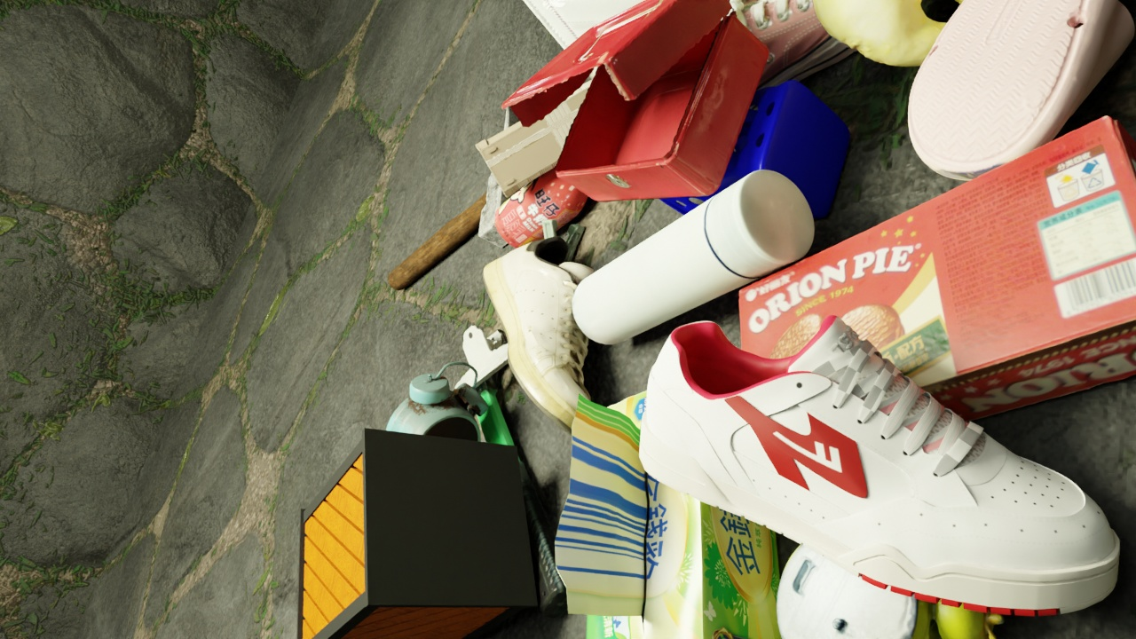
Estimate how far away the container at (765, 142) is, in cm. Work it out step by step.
Edge pixels: (661, 200), (834, 199)
True span parallel to the image plane ≈ 13.3 cm
Apparent span = √((834 − 661)² + (200 − 199)²) = 173 px
Focal length ≈ 810 px
Depth = focal length × true span ÷ apparent span = 810 × 13.3 ÷ 173 = 62.3 cm
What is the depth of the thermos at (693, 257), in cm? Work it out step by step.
Edge pixels: (574, 320), (808, 202)
True span parallel to the image plane ≈ 20.1 cm
Apparent span = √((808 − 574)² + (320 − 202)²) = 262 px
Depth = focal length × true span ÷ apparent span = 810 × 20.1 ÷ 262 = 62.1 cm
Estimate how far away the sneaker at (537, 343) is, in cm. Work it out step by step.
Edge pixels: (517, 248), (570, 427)
True span parallel to the image plane ≈ 17.4 cm
Apparent span = √((570 − 517)² + (427 − 248)²) = 187 px
Depth = focal length × true span ÷ apparent span = 810 × 17.4 ÷ 187 = 75.4 cm
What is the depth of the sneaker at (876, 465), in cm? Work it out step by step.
Edge pixels: (656, 356), (1118, 576)
True span parallel to the image plane ≈ 25.7 cm
Apparent span = √((1118 − 656)² + (576 − 356)²) = 512 px
Depth = focal length × true span ÷ apparent span = 810 × 25.7 ÷ 512 = 40.7 cm
